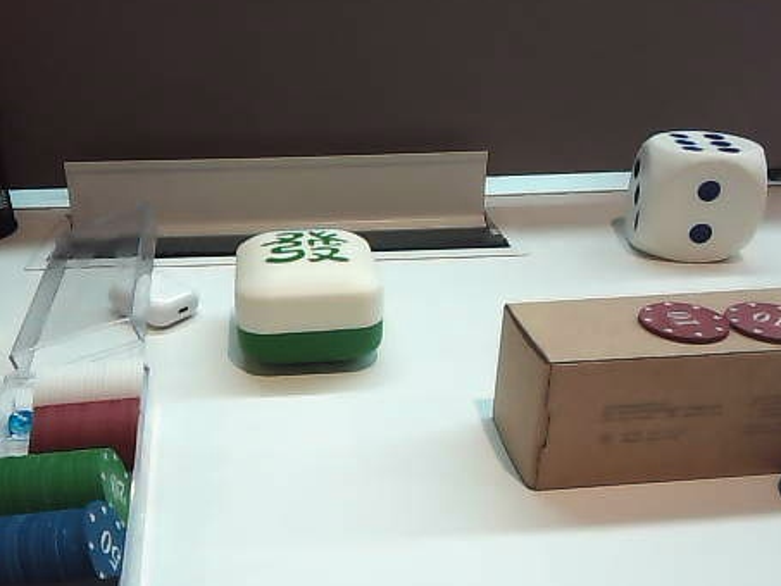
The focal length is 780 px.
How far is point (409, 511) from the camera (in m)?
0.357
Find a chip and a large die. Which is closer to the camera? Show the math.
Chip: pixel (771, 323), depth: about 35.9 cm
Large die: pixel (699, 181), depth: about 57.1 cm
Compare the depths: 35.9 < 57.1
Closer: chip
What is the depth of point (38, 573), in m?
0.282
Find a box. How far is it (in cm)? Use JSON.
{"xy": [602, 402], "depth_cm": 34.7}
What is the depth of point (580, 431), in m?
0.353
